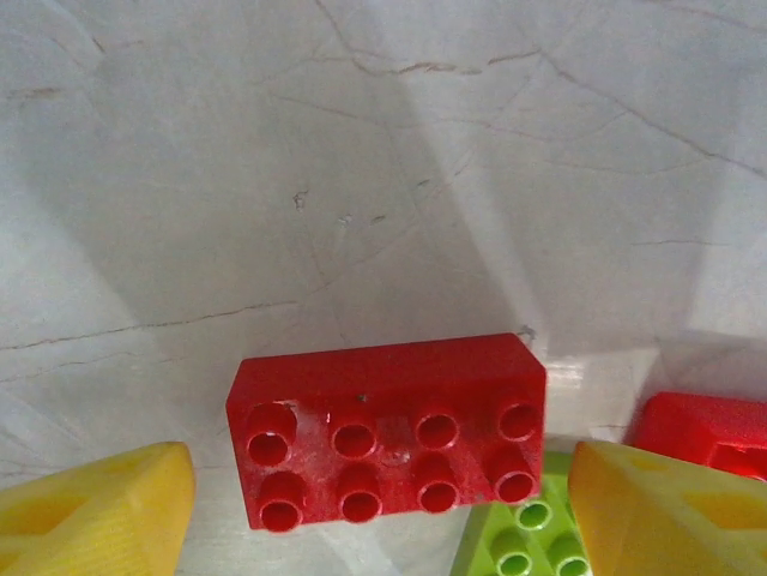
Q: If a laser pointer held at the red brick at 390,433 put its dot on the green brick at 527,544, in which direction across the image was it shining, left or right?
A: Right
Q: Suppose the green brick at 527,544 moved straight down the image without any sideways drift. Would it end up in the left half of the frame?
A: No
